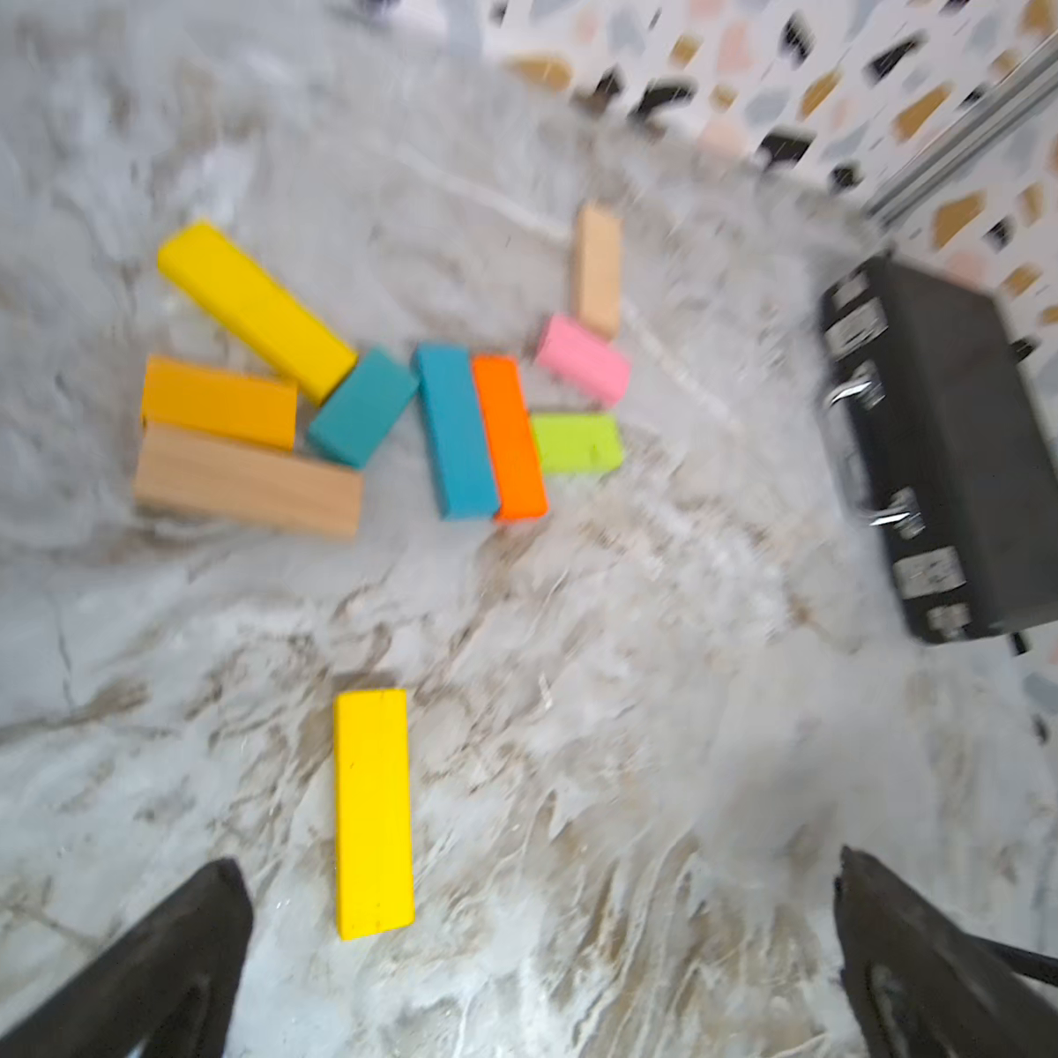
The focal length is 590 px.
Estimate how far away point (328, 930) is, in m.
0.249
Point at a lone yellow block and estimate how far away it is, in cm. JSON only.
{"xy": [376, 814], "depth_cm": 25.7}
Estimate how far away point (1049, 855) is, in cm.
50.1
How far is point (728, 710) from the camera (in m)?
0.382
